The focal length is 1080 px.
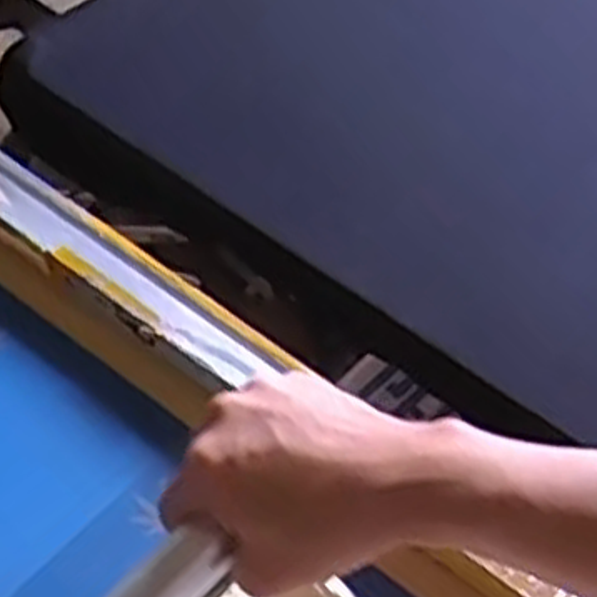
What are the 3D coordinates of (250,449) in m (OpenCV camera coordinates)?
(-0.019, 0.061, 0.436)

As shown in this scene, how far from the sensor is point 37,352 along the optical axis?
26.64 inches

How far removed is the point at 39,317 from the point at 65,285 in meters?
0.026

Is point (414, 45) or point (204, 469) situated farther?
point (414, 45)

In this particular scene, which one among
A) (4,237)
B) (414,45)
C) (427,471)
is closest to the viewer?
(427,471)

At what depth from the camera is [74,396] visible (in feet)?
2.146

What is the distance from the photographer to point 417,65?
81.4 cm

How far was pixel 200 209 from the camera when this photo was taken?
793 mm

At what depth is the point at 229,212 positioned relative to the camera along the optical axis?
0.770 meters

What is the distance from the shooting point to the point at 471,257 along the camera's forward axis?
2.416 feet

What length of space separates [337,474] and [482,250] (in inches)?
13.61

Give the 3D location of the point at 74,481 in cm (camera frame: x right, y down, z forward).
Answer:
(-12.5, 10.3, 61.6)

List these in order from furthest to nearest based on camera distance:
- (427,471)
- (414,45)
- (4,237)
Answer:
(414,45), (4,237), (427,471)

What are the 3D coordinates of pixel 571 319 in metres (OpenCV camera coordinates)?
(0.184, 0.014, 0.717)

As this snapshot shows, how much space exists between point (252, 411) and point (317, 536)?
0.193ft

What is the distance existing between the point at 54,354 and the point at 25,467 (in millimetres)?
81

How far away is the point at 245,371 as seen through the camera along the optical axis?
640 millimetres

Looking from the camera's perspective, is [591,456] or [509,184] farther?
[509,184]

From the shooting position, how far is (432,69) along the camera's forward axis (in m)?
0.824

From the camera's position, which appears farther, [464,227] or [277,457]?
[464,227]

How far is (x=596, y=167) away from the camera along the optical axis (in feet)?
2.565

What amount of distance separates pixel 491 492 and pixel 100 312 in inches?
13.53

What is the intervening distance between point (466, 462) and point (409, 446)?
0.080 feet
